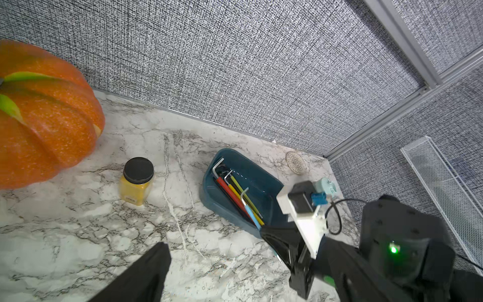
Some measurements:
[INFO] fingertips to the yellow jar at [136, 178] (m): 0.250
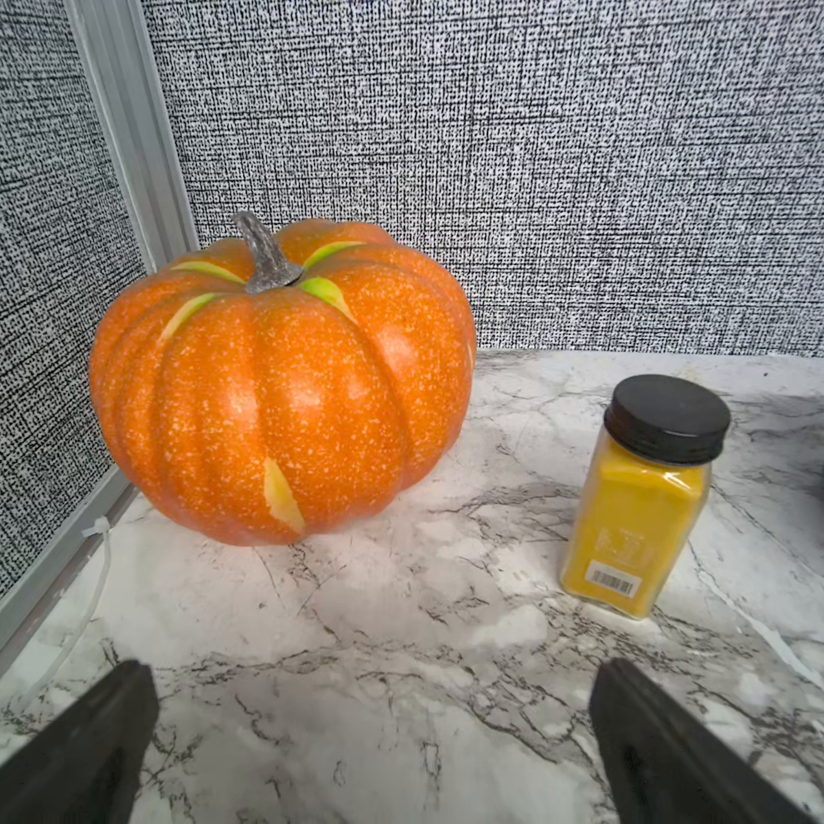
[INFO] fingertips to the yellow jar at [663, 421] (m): 0.151
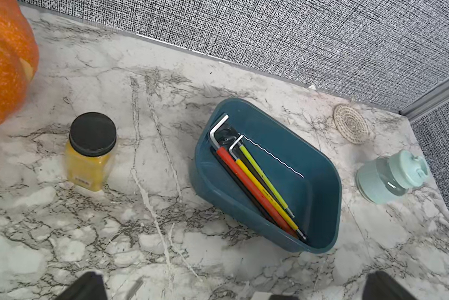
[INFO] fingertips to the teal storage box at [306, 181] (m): 0.431
